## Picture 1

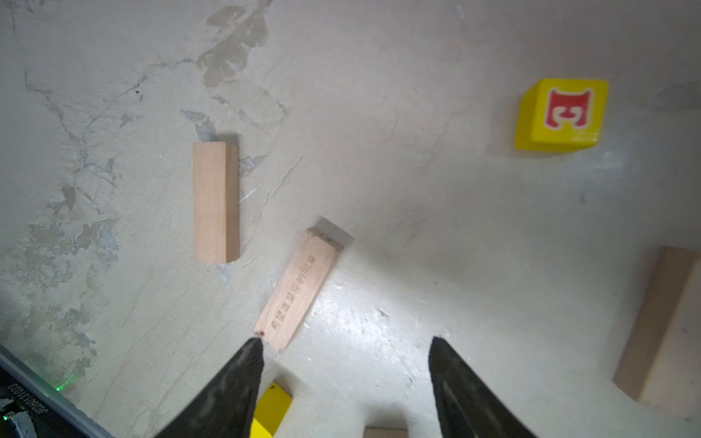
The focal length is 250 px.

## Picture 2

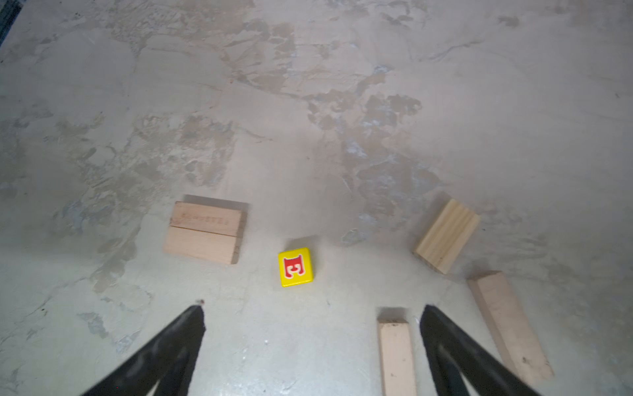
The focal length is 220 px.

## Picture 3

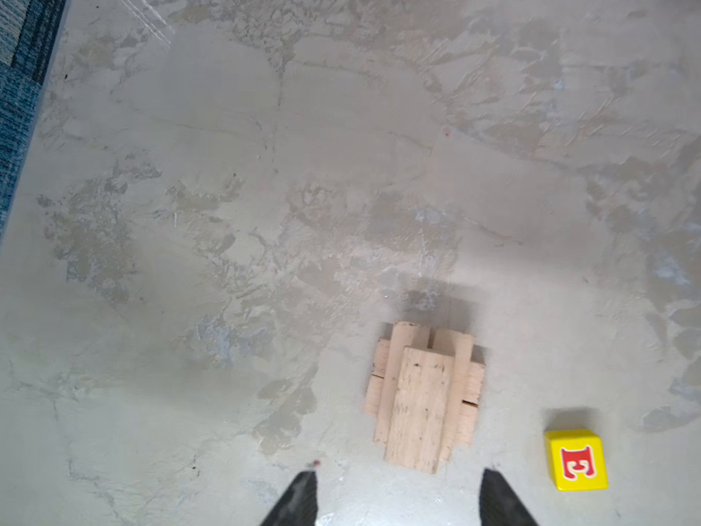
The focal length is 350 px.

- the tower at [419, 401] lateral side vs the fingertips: Right.
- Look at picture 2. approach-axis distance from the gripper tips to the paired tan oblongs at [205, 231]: 0.12 metres.
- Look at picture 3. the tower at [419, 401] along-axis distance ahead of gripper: 0.09 metres.
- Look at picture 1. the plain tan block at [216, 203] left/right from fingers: Left: 0.08 metres.
